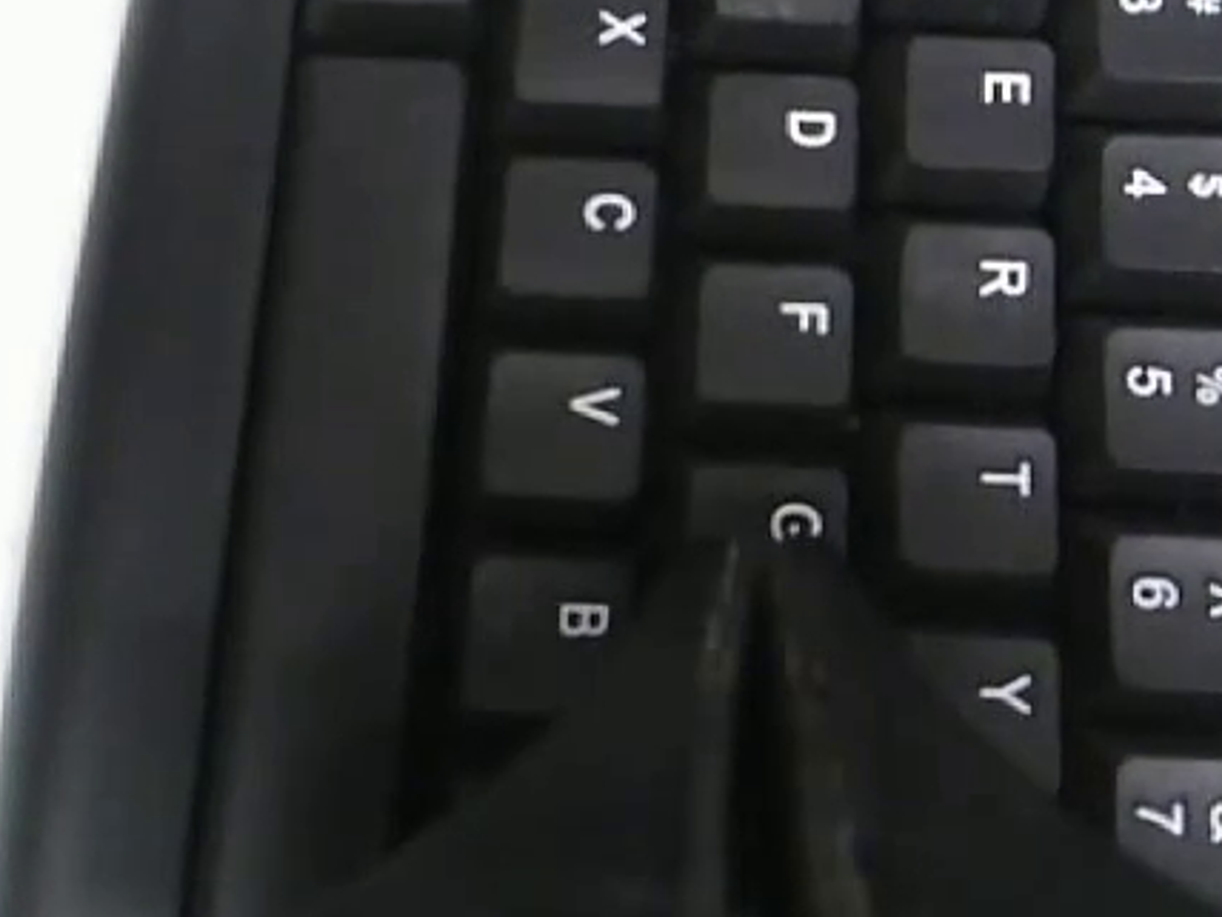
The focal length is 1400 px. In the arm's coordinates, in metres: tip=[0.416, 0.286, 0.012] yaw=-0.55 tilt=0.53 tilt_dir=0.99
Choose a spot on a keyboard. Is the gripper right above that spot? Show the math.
Keyboard: pixel (952, 135)
Going straight down, the gripper lands at: (753, 708)
Error right in the image ≈ 0.019 m
Error up in the image ≈ 0.054 m
Image right, in the arm's axes = (cos(yaw), sin(yaw)) = (cos(-0.55), sin(-0.55)) = (0.853, -0.523)
Image up, in the arm's axes = (-sin(yaw), cos(yaw)) = (0.523, 0.853)
Move = error right * image right + error up * image up = 0.019 * (0.853, -0.523) + 0.054 * (0.523, 0.853) = (0.044, 0.036) m
Goal = tip + move = (0.416, 0.286) + (0.044, 0.036) = (0.460, 0.322) m
Length of the move = sqrt(0.044^2 + 0.036^2) = 0.057 m
Lined up (within 0.02 m)? 0.057 >= 0.02, so no
